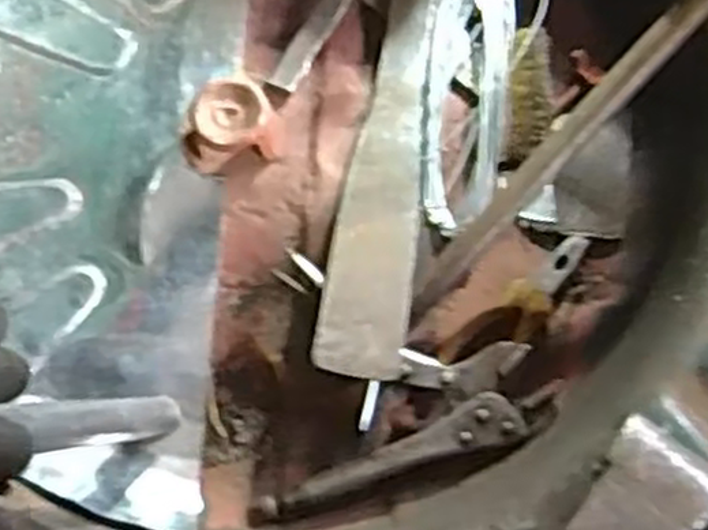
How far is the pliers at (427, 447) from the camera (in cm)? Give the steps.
Edge pixels: (257, 508), (531, 349)
Physical size parallel to the image plane ≈ 21.5 cm
Apparent size = √((531 - 257)² + (508 - 349)²) = 317 px
Focal length ≈ 1000 px
Depth = focal length × physical size / apparent size = 1000 × 21.5 / 317 = 67.8 cm
